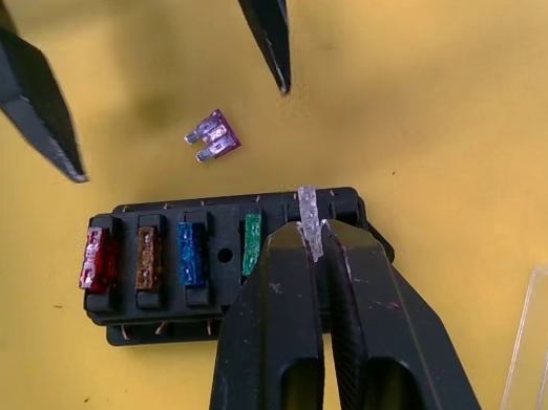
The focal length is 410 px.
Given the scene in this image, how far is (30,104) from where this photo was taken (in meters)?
0.120

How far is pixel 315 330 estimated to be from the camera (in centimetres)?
6.1

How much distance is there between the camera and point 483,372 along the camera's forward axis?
13.9 centimetres

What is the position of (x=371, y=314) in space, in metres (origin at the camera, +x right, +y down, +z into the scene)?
(0.015, 0.017, 0.065)

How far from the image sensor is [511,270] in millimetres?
150

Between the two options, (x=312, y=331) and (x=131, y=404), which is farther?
(x=131, y=404)

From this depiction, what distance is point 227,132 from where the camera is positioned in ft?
0.548

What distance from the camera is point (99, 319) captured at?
0.131m

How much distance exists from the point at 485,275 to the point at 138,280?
12.0 cm

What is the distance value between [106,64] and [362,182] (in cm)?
12.4

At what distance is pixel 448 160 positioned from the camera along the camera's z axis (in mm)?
165

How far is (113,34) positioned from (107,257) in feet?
0.368

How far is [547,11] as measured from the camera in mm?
184

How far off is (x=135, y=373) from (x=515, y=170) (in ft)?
0.533

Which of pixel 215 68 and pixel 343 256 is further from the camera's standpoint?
pixel 215 68

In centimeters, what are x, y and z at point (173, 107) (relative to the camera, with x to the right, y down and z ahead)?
(-4.3, -4.2, 17.7)
